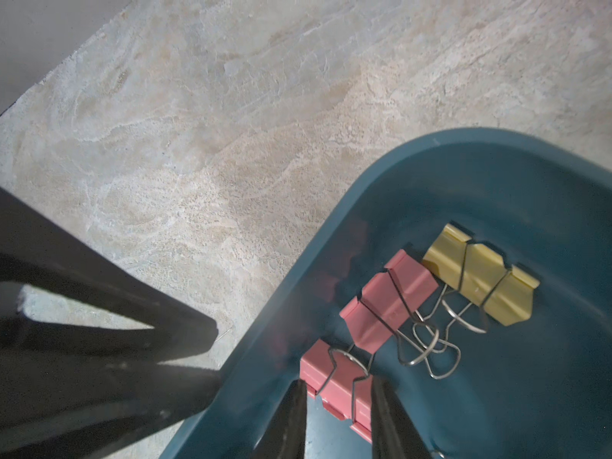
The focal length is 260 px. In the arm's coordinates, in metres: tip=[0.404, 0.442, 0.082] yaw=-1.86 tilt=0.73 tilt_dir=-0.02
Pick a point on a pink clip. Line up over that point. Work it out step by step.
Pink clip: pixel (317, 367)
Going straight down, the gripper lands at: (360, 363)
Error right in the picture ≈ -0.022 m
Error up in the picture ≈ -0.001 m
Picture right, in the arm's axes = (cos(yaw), sin(yaw)) = (cos(-1.86), sin(-1.86)) = (-0.285, -0.958)
Picture up, in the arm's axes = (-sin(yaw), cos(yaw)) = (0.958, -0.285)
Move = error right × picture right + error up × picture up = -0.022 × (-0.285, -0.958) + (-0.001) × (0.958, -0.285) = (0.005, 0.021) m
Target = tip + move = (0.404, 0.442) + (0.005, 0.021) = (0.409, 0.463) m
Length of the move = √(0.005² + 0.021²) = 0.022 m
Already lined up (within 0.02 m)? 0.022 ≥ 0.02, so no
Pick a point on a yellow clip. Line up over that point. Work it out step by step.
Yellow clip: pixel (442, 260)
Going straight down, the gripper lands at: (360, 363)
Error right in the picture ≈ 0.045 m
Error up in the picture ≈ 0.050 m
Picture right, in the arm's axes = (cos(yaw), sin(yaw)) = (cos(-1.86), sin(-1.86)) = (-0.285, -0.958)
Picture up, in the arm's axes = (-sin(yaw), cos(yaw)) = (0.958, -0.285)
Move = error right × picture right + error up × picture up = 0.045 × (-0.285, -0.958) + 0.050 × (0.958, -0.285) = (0.035, -0.057) m
Target = tip + move = (0.404, 0.442) + (0.035, -0.057) = (0.439, 0.385) m
Length of the move = √(0.035² + (-0.057)²) = 0.067 m
Already lined up (within 0.02 m)? 0.067 ≥ 0.02, so no
